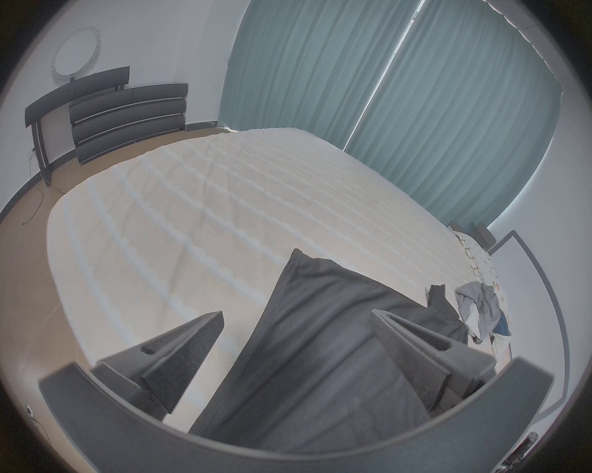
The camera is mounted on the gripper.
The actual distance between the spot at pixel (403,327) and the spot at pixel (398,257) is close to 0.434 m.
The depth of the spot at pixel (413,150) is 1.070 m.
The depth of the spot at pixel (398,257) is 0.420 m.
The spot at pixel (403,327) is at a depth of 0.065 m.
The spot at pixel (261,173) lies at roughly 0.443 m from the camera.
